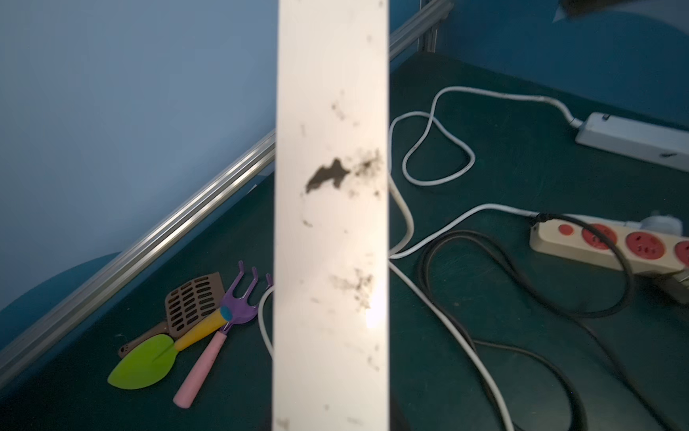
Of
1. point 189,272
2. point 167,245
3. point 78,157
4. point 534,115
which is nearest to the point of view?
point 78,157

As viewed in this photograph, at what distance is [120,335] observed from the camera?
41.4cm

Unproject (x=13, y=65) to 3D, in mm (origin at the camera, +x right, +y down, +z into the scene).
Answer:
(-338, -144, 261)

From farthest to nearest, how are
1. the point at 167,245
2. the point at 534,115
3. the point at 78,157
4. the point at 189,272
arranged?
the point at 534,115 → the point at 189,272 → the point at 167,245 → the point at 78,157

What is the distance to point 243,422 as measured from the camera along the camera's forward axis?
0.327 metres

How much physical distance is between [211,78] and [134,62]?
9.8 cm

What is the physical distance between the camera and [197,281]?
43.4 cm

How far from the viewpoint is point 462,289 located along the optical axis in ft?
1.239

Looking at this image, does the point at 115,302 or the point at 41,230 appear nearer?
the point at 41,230

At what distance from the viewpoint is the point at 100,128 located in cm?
33.4

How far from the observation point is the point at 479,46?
2.058 feet

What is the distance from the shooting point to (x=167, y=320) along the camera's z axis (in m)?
0.399

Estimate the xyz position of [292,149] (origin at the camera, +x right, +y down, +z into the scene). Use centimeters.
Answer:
(-1.2, -1.3, 6.0)

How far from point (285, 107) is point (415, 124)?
541mm

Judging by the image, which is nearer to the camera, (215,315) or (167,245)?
(215,315)

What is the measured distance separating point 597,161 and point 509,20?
1.007ft

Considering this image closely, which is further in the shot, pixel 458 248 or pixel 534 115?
pixel 534 115

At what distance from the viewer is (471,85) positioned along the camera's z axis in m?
0.596

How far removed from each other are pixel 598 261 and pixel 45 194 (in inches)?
28.33

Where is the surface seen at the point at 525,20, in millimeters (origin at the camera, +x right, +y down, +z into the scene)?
(340, -342, 548)

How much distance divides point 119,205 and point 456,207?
52.9 cm

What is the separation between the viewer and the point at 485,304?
0.364 m

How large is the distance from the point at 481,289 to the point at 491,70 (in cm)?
46.9
